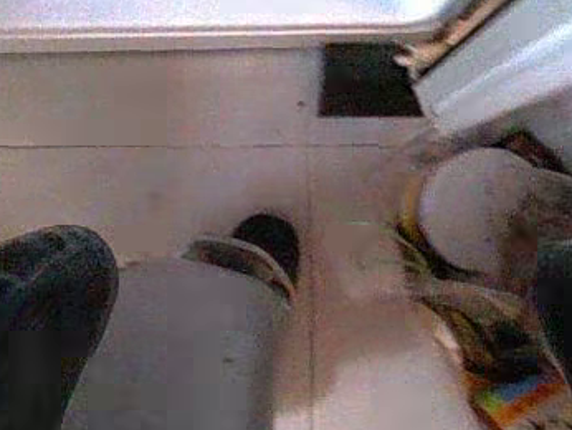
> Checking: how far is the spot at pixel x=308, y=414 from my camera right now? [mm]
627 millimetres
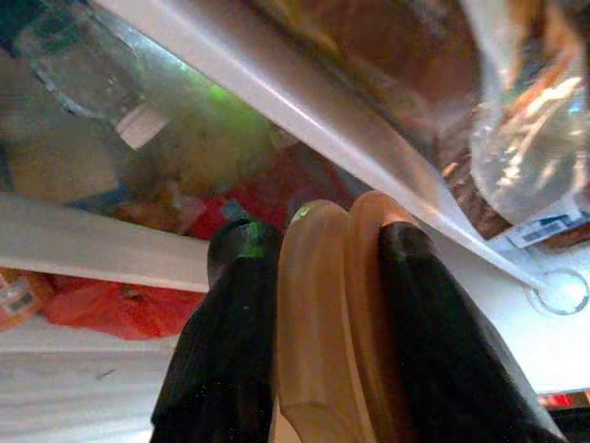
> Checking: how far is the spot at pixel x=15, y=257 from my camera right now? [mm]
168 millimetres
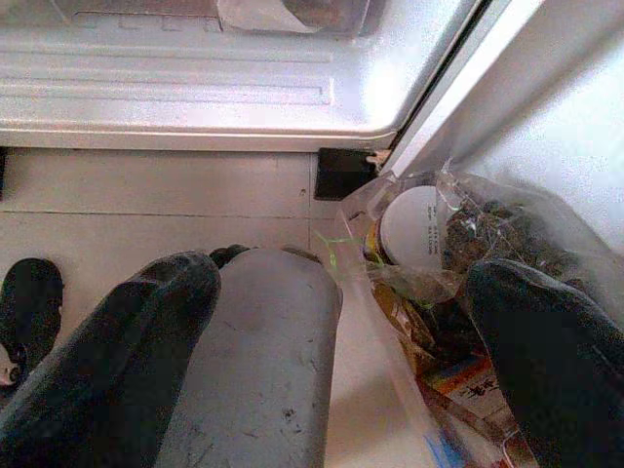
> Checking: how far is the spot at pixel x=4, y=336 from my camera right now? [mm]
458 millimetres
